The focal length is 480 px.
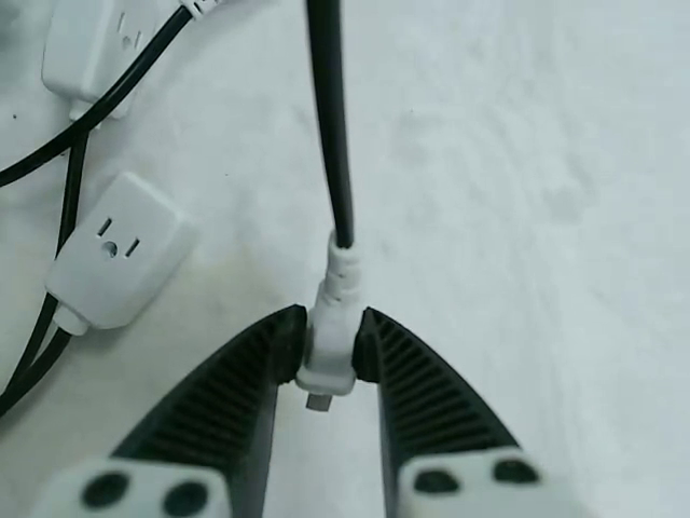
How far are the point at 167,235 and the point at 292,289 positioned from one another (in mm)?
47

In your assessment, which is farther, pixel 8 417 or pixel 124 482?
pixel 8 417

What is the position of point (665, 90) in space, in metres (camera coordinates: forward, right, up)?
(0.182, 0.116, 0.063)

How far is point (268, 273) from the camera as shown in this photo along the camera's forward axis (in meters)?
0.18

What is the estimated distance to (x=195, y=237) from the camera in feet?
0.60

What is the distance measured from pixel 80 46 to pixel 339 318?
0.13m

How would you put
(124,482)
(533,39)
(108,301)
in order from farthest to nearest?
(533,39), (108,301), (124,482)

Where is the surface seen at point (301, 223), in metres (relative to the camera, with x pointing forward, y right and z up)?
(0.181, -0.020, 0.013)

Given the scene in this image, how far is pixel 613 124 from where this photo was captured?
0.594ft

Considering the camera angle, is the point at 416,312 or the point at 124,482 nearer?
the point at 124,482

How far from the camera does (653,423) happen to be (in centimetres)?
16.7

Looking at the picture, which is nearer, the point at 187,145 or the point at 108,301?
the point at 108,301

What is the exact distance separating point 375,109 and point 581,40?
0.08m

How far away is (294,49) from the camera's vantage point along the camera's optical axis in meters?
0.19

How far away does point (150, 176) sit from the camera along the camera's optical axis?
18.6 centimetres

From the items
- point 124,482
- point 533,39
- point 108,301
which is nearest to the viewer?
point 124,482

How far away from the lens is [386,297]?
177mm

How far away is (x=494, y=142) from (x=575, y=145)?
0.03 m

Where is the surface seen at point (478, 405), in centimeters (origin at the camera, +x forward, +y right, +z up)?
(9.5, 2.4, -2.8)

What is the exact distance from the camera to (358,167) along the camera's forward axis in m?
0.18

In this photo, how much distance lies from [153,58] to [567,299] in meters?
0.17

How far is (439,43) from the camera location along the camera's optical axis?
188mm

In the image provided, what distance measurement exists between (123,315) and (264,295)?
0.155 ft
